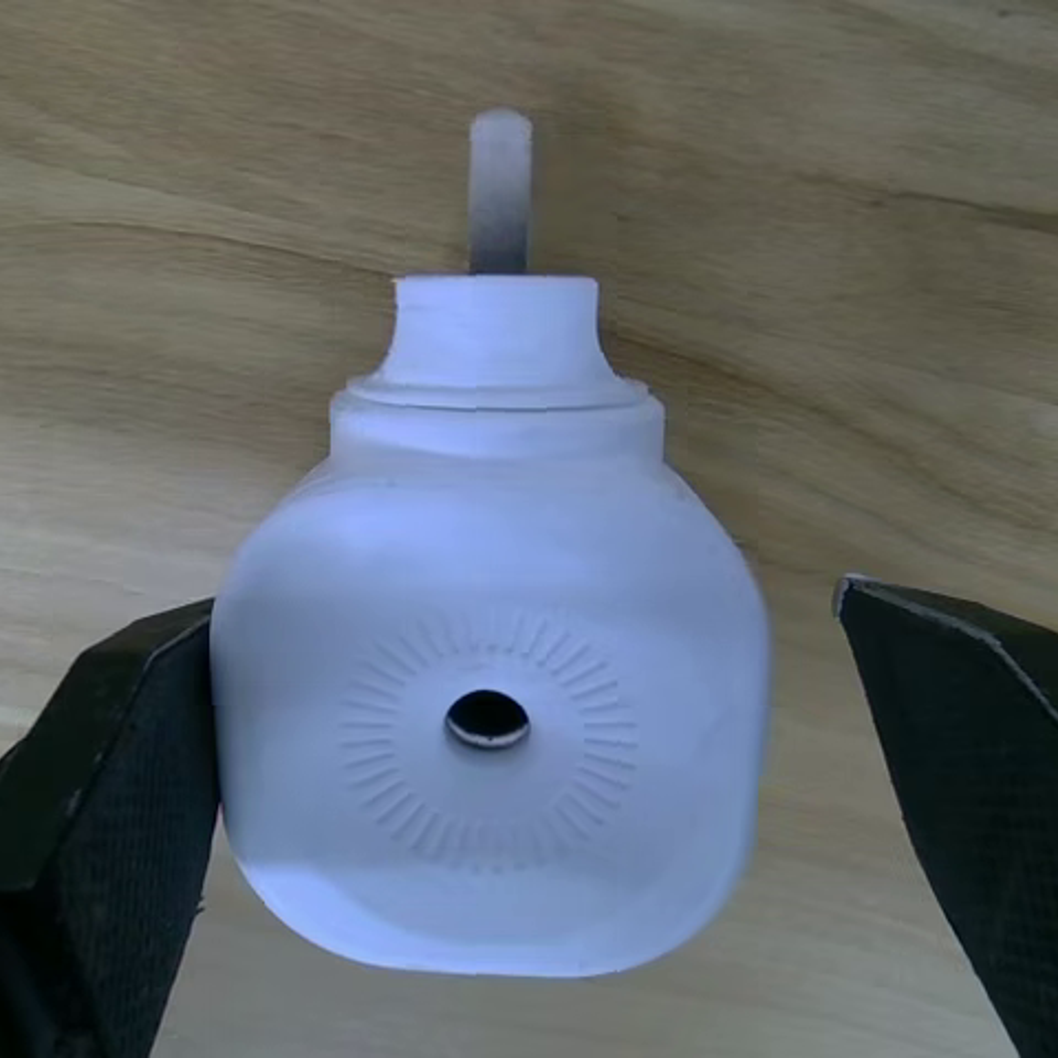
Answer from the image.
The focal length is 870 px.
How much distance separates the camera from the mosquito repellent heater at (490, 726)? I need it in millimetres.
86 millimetres
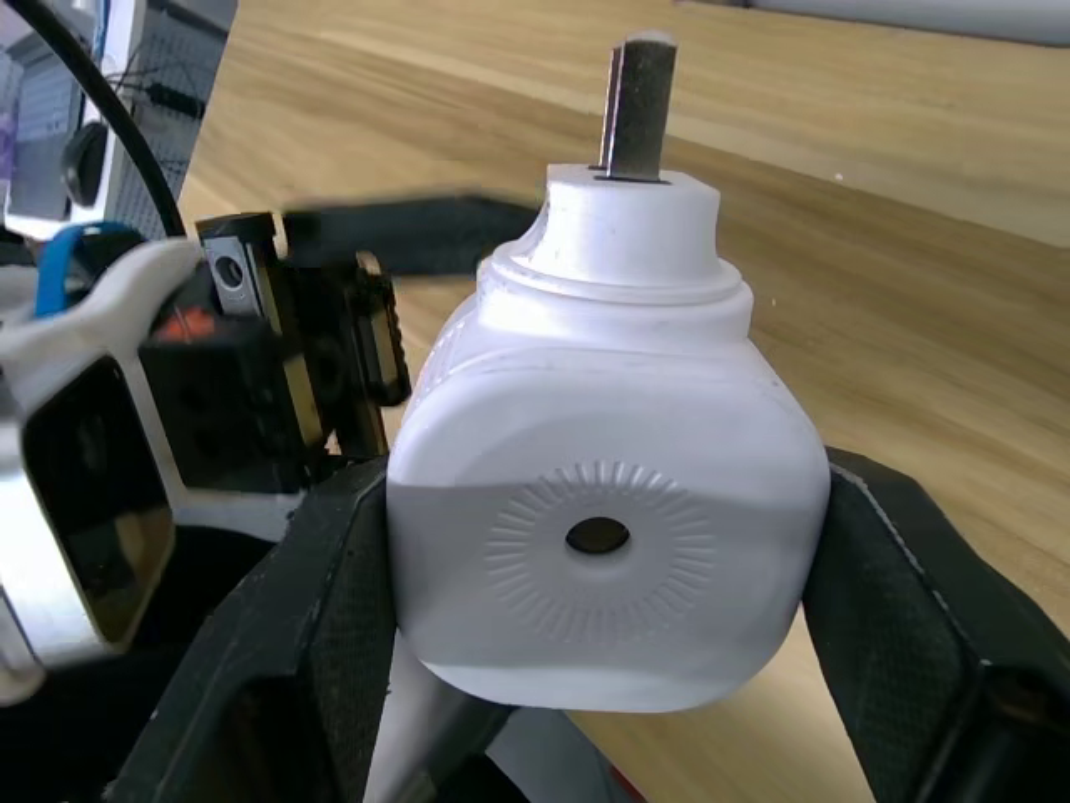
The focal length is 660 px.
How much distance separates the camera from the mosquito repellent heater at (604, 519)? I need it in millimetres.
84 millimetres
